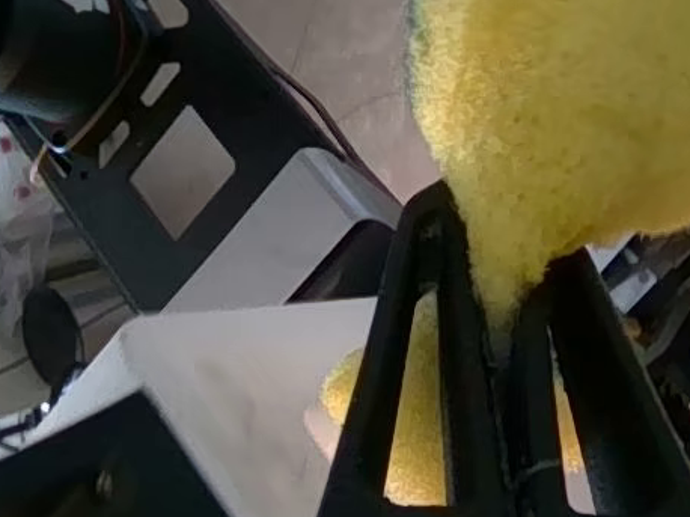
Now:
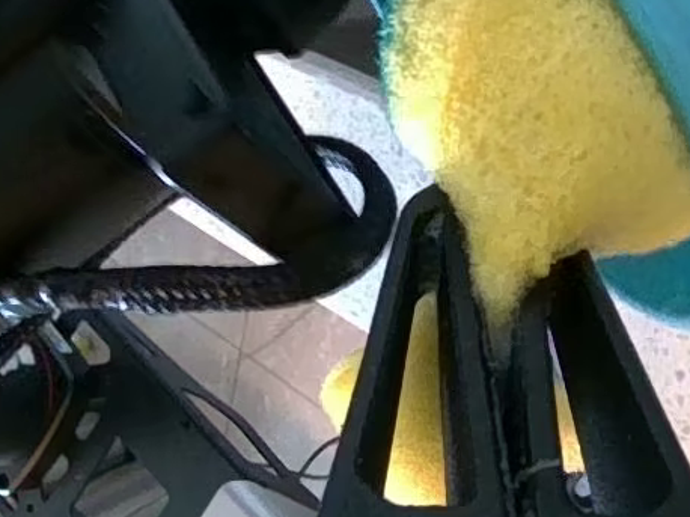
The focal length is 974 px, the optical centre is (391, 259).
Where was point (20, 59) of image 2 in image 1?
out of view
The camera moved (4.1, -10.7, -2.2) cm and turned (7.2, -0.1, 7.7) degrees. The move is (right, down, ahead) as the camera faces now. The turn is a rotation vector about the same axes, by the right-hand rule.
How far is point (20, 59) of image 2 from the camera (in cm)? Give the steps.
Match in image 1: out of view, so can't triangulate
Depth by eye ~ 17.0 cm
